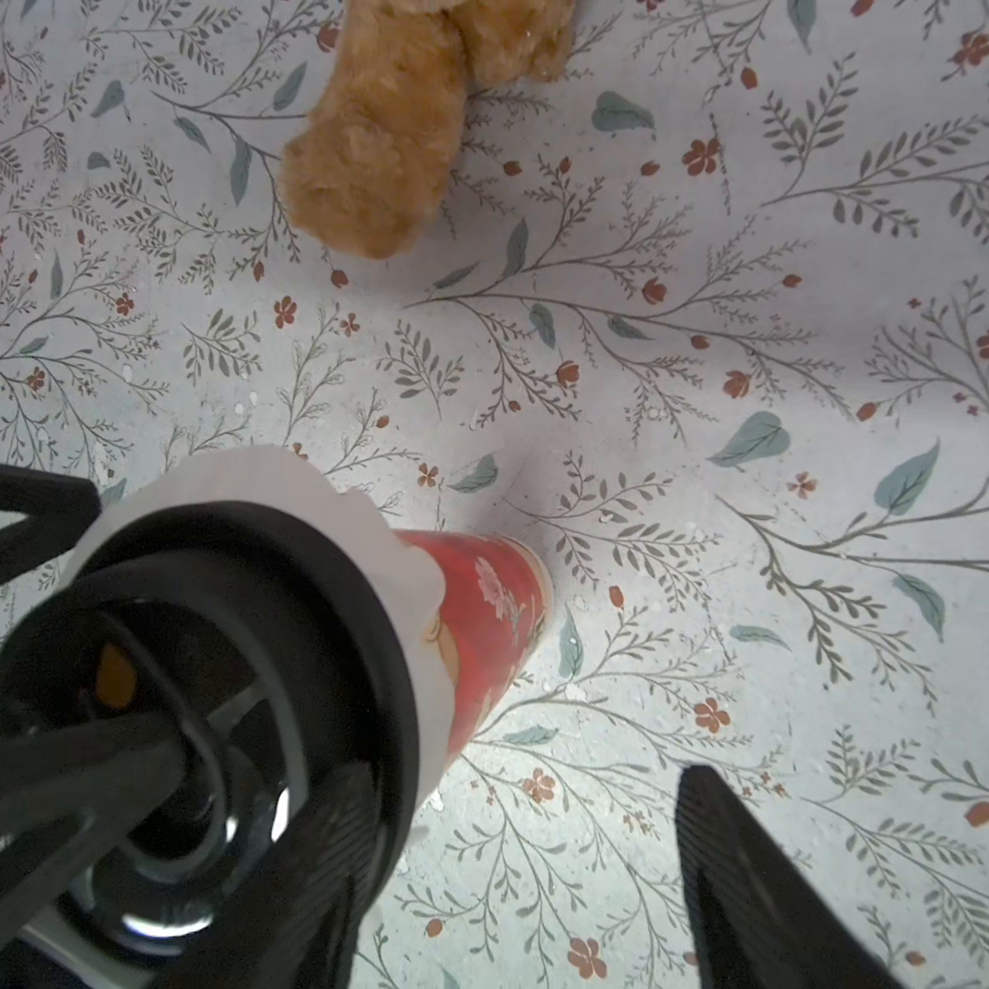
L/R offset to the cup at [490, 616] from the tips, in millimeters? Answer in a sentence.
I need to move sideways to line up with the cup at [490, 616], and the move is 12 millimeters left.
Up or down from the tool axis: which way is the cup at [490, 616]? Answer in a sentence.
For pointing at the cup at [490, 616], the required vertical shift in the gripper's own frame is down.
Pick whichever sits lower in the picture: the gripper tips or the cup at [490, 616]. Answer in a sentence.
The gripper tips are lower in the picture.
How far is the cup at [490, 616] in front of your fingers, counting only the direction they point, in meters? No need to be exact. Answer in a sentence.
Along where the gripper points, the separation between its tips and the cup at [490, 616] is 0.08 meters.
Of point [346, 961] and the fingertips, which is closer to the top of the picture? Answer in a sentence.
The fingertips are closer to the top edge than point [346, 961].
